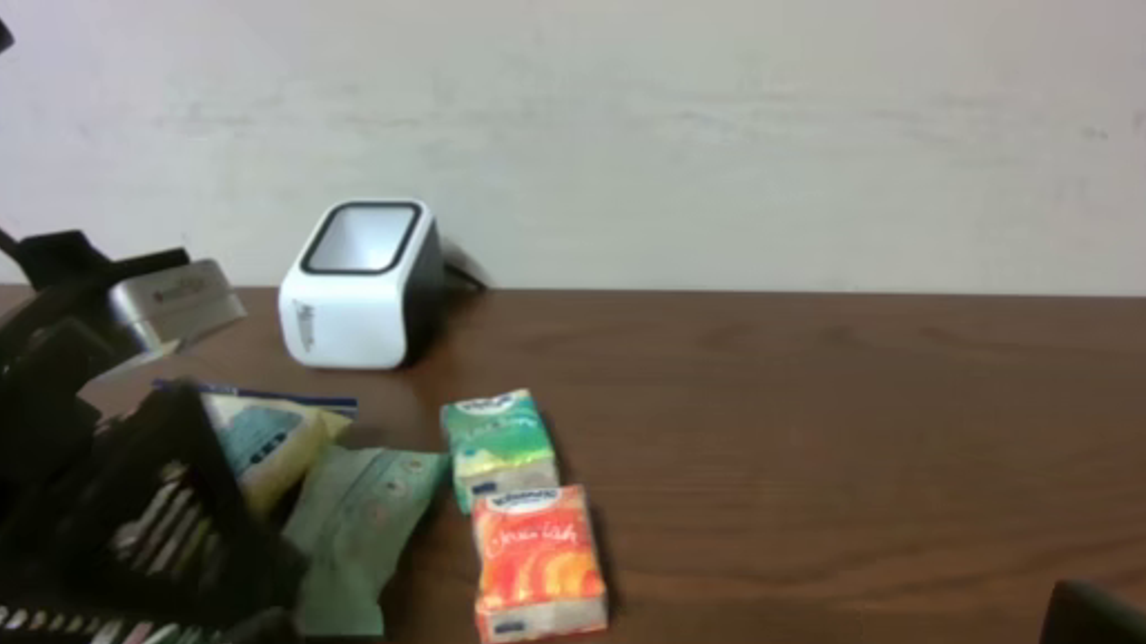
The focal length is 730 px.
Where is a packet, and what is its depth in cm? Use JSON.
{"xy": [540, 600], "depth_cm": 28.7}
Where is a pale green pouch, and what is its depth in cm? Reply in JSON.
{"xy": [366, 491], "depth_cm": 33.3}
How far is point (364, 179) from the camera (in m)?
0.585
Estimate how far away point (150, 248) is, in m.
0.629
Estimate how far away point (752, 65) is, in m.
0.521
